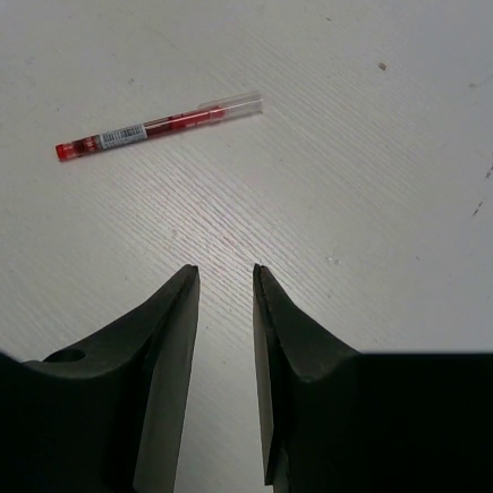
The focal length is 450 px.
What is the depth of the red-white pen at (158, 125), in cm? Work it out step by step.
True size ≈ 14.3 cm
Opposite edges: (56, 151), (262, 100)
Apparent size = √((262 − 56)² + (151 − 100)²) = 212 px
Distance = focal length × true size ÷ apparent size = 450 × 14.3 ÷ 212 = 30.4 cm
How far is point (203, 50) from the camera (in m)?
0.320
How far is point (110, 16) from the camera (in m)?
0.318
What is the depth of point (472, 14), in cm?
36.0
